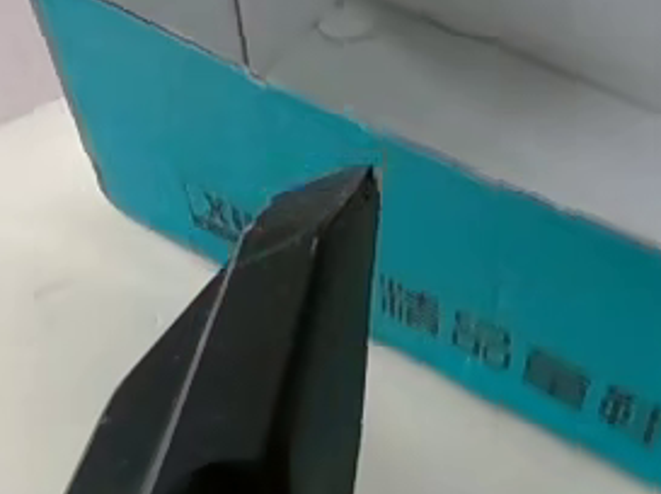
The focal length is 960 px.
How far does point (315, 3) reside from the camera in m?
0.35

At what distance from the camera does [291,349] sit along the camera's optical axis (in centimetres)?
7.0

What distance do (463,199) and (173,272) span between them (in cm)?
12.0

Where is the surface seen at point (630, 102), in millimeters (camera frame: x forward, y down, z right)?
(319, -50, 104)

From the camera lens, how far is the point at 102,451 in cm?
7.0

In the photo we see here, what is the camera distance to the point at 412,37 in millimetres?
349

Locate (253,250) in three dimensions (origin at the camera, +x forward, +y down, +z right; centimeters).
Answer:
(8.0, 0.0, -0.6)

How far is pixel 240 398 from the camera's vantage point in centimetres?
6.8

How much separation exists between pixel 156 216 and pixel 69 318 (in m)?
0.04

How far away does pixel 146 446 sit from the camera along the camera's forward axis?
6.9cm

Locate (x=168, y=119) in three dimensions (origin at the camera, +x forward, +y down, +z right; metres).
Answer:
(0.250, -0.033, -0.040)

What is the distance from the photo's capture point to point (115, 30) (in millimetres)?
234

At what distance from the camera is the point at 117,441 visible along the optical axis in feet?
0.23

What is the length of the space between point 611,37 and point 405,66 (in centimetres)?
7.5

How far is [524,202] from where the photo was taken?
18.9 cm

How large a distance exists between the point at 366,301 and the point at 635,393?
0.466ft

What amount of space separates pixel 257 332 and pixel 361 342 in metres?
0.02
